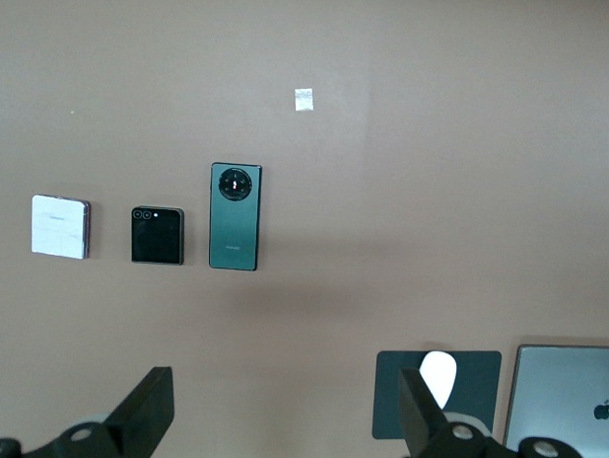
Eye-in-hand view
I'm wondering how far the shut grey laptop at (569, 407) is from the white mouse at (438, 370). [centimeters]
Approximately 24.7 centimeters

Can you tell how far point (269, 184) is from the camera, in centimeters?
Approximately 56.0 centimeters

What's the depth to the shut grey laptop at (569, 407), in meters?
Approximately 0.632 meters

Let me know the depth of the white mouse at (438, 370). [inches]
Approximately 23.8 inches

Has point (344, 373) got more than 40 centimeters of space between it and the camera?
Yes

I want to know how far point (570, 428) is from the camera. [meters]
Approximately 0.640 meters

